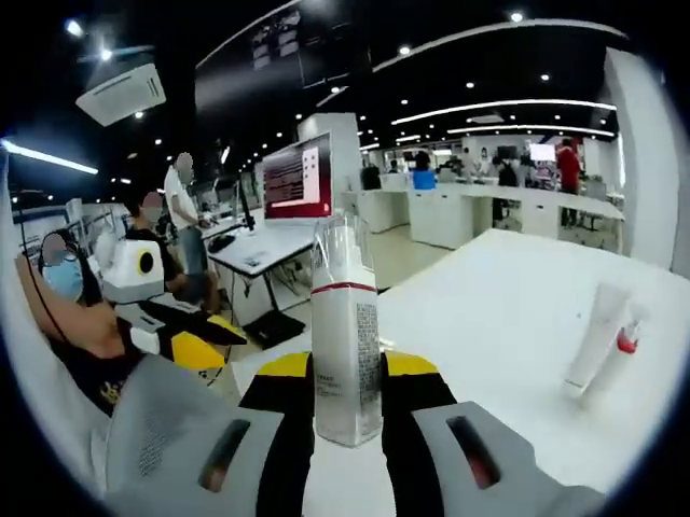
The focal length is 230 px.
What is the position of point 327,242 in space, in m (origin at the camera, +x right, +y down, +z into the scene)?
(-0.010, -0.006, 0.117)

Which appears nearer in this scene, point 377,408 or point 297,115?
point 377,408

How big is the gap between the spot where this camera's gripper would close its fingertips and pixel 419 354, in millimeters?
291

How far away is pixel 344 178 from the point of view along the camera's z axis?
14.858 ft

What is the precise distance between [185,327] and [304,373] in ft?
0.599

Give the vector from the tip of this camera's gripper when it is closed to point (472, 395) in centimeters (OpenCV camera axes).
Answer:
(17.4, 15.4, 12.3)

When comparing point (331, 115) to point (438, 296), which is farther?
point (331, 115)

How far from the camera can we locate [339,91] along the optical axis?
3.340 metres

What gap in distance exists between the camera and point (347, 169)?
4.513 metres

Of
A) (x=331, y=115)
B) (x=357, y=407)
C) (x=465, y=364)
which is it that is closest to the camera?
(x=357, y=407)

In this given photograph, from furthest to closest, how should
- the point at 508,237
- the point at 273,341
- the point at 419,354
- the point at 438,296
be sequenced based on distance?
the point at 273,341 > the point at 508,237 > the point at 438,296 > the point at 419,354

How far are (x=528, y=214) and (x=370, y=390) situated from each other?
239.7 cm

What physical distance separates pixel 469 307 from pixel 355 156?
461.7 cm

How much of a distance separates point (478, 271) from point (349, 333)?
64.3 centimetres

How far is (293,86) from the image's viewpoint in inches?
17.44

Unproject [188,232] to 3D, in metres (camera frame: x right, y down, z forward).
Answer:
(-1.559, -0.219, 1.843)

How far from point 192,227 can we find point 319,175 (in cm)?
194.8

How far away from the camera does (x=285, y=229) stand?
0.626 meters

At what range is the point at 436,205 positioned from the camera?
2.674 meters

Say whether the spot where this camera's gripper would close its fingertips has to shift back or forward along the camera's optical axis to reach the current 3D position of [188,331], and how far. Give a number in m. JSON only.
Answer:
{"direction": "forward", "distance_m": 0.059}

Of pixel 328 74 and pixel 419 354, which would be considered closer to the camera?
pixel 419 354

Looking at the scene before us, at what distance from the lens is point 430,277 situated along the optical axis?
2.072 ft

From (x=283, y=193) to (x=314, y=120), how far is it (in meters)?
4.379

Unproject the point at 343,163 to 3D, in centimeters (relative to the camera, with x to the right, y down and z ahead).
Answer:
(-7.4, -189.5, 447.8)

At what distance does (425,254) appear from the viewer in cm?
272.0

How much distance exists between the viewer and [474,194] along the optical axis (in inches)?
88.39

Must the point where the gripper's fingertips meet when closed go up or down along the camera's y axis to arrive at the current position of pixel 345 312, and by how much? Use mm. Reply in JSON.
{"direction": "up", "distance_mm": 29}
